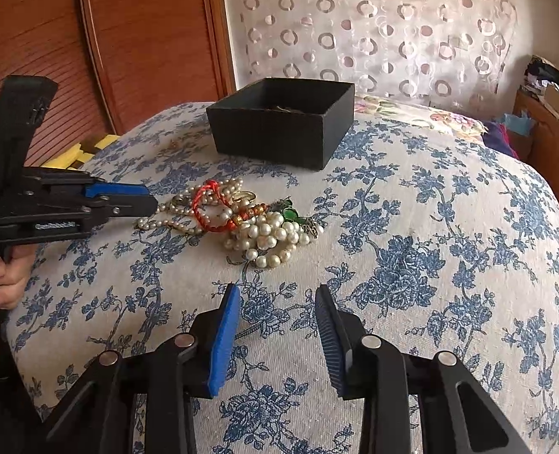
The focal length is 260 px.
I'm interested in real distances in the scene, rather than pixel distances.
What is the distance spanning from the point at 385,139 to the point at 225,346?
286 mm

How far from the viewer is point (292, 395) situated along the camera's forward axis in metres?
0.109

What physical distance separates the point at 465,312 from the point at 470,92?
216.2 cm

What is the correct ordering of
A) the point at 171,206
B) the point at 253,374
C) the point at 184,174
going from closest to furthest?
the point at 253,374 → the point at 171,206 → the point at 184,174

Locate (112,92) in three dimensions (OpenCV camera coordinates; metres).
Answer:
(-0.626, -0.507, 0.721)

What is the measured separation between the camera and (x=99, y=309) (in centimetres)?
14.9

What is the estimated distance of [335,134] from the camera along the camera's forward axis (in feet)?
0.792

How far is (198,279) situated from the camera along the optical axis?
164 millimetres

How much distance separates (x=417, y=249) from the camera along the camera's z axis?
164 mm

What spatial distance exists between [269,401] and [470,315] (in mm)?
129

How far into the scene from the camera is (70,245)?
0.653 ft

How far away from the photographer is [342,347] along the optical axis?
0.073m

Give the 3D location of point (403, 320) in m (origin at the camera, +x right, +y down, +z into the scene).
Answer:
(0.072, 0.054, 0.130)

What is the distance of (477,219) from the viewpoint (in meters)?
0.177

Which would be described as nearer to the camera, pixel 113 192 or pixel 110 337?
pixel 110 337

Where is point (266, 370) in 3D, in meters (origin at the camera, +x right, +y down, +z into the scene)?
(-0.007, 0.075, 0.120)

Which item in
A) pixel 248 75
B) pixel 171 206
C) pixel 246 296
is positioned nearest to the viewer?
pixel 246 296

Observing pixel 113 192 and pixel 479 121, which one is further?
pixel 479 121

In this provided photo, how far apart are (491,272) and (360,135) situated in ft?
0.700

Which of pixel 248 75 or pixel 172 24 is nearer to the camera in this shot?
pixel 172 24

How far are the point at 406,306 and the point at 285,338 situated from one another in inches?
2.91

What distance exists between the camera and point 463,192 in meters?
0.202

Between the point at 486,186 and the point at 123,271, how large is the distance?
0.351 m
